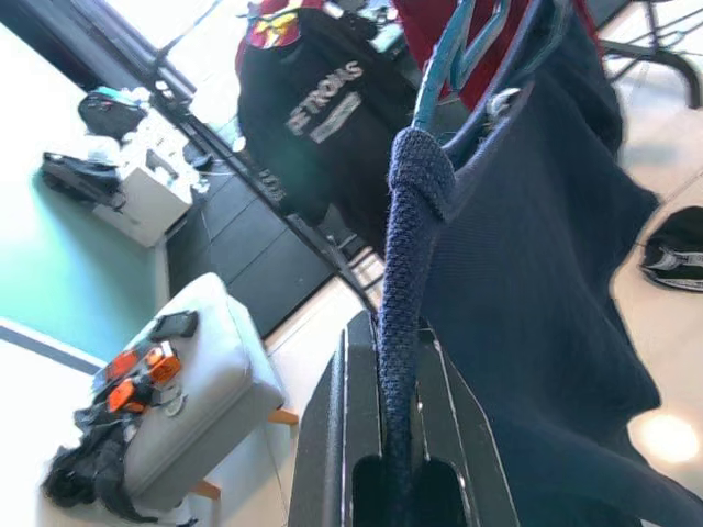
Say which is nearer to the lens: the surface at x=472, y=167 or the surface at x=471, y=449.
the surface at x=471, y=449
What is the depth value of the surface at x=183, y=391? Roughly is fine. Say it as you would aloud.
one hundred seven centimetres
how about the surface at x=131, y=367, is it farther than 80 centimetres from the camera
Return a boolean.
true
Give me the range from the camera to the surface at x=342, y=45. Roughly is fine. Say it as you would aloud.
eighty-six centimetres
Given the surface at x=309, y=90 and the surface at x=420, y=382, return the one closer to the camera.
the surface at x=420, y=382
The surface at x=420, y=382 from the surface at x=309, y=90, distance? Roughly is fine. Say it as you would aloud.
eighty-six centimetres
